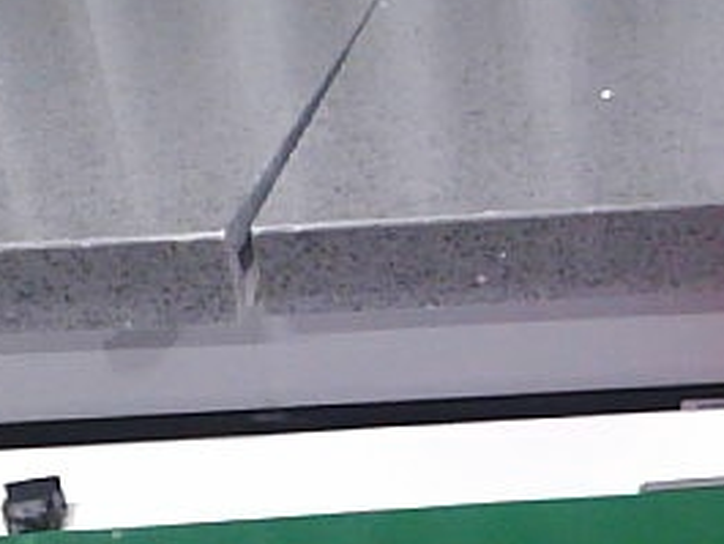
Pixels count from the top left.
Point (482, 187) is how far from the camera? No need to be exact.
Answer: About 56 centimeters
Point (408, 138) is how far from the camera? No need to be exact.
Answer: About 63 centimeters
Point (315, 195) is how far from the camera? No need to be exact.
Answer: About 57 centimeters
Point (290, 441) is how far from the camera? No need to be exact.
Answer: About 57 centimeters
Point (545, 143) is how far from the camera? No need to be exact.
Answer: About 60 centimeters
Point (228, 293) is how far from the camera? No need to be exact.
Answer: About 55 centimeters
